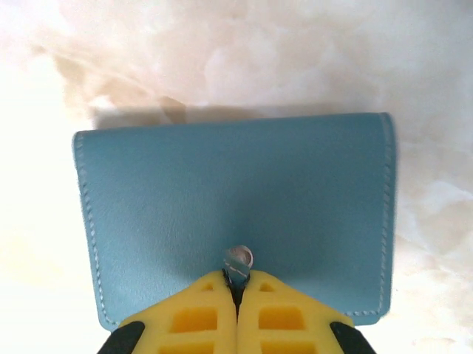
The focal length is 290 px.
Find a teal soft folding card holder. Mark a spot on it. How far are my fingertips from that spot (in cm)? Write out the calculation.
Where the fingertips would meet: at (238, 289), depth ~ 9.3 cm
Teal soft folding card holder: at (299, 189), depth ~ 9.4 cm
Forward = object depth - fingertip depth = 9.4 - 9.3 = 0.1 cm
Right of the fingertips ~ 2.0 cm
Down from the fingertips ~ -3.2 cm
Total distance = sqrt(forward**2 + right**2 + down**2) = sqrt(0.1**2 + 2.0**2 + (-3.2)**2) = 3.8 cm
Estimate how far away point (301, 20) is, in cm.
9.4
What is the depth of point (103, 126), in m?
0.10
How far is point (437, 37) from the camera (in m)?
0.10
